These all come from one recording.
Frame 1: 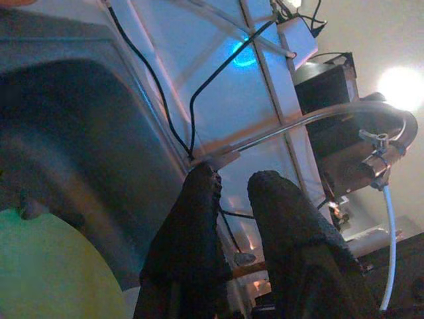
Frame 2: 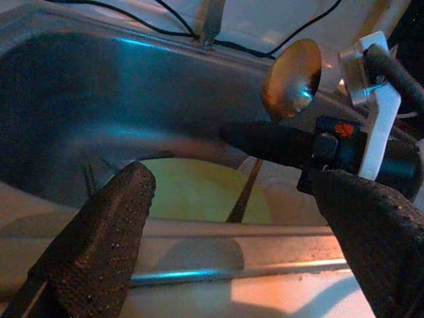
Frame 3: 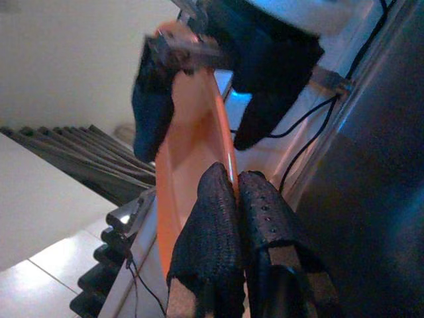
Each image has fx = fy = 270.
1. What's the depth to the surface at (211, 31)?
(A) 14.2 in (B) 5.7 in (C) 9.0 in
(B)
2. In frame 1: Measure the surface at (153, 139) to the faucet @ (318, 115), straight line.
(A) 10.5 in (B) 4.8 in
(A)
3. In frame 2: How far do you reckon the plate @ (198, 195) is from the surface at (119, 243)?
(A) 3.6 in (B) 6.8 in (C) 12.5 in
(C)
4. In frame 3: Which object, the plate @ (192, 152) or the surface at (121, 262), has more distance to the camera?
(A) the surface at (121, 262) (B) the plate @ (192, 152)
(A)
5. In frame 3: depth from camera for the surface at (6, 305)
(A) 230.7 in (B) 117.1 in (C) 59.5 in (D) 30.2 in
(D)
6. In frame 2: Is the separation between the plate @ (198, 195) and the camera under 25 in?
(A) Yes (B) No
(A)
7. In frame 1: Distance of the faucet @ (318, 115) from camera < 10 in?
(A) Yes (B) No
(B)
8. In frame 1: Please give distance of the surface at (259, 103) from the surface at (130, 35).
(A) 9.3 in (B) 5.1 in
(A)
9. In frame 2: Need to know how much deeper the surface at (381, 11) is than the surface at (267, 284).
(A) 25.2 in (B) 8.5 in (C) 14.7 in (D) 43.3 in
(C)
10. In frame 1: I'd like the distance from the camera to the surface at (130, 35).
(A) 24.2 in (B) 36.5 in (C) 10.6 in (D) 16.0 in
(D)
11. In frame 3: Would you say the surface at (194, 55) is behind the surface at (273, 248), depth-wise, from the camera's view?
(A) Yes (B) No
(A)
